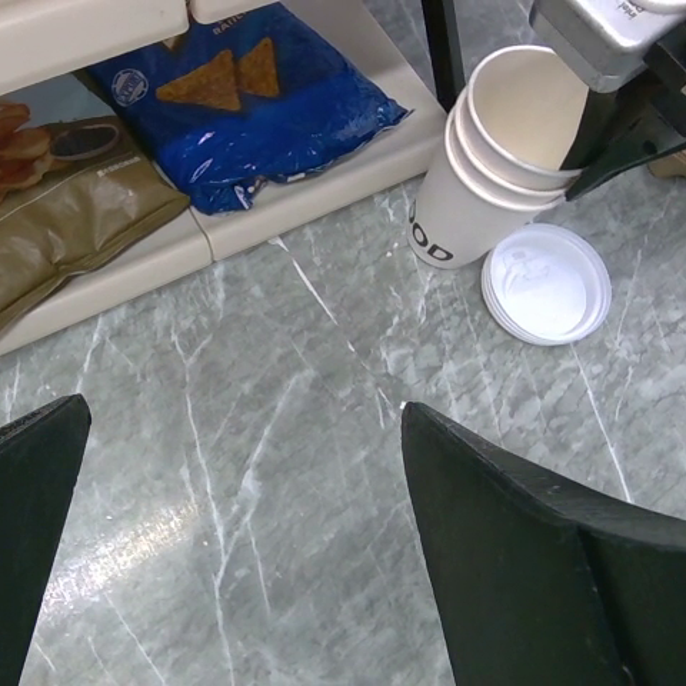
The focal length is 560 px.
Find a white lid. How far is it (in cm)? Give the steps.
Pixel: (546, 286)
Edges: (497, 319), (596, 253)
Apparent size = sqrt((596 - 497)^2 + (319 - 253)^2) = 119 px
Physical size ≈ 9.3 cm
Depth = focal length * physical size / apparent size = 560 * 9.3 / 119 = 43.8 cm
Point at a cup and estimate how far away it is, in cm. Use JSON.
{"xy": [525, 96], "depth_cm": 33.4}
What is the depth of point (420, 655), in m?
0.342
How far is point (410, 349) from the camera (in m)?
0.412
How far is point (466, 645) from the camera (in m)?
0.102
